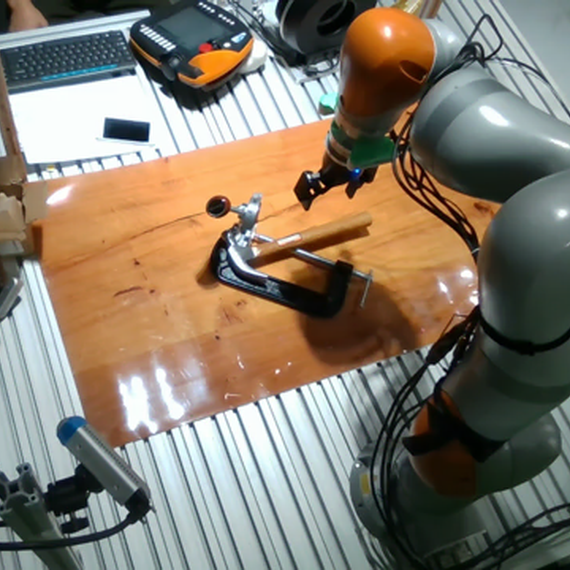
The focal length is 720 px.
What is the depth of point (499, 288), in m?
0.754
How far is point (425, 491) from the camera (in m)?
0.988
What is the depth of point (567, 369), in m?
0.824
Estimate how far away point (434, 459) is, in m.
0.956
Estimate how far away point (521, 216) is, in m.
0.723
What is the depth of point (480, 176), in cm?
84.3
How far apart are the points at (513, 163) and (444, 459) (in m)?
0.391
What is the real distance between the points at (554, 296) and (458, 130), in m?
0.231
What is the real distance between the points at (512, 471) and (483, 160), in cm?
41.9
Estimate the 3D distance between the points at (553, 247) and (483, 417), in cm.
28.5
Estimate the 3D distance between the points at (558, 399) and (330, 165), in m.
0.537
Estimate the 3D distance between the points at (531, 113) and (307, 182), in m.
0.465
